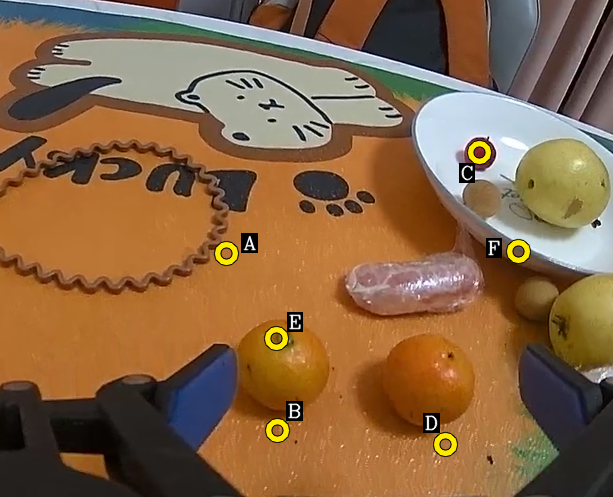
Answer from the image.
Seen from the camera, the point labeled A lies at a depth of 0.297 m.
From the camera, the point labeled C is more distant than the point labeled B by 0.158 m.
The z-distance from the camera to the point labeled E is 0.222 m.
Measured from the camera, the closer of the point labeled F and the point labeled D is the point labeled D.
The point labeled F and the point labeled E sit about 0.153 m from each other.
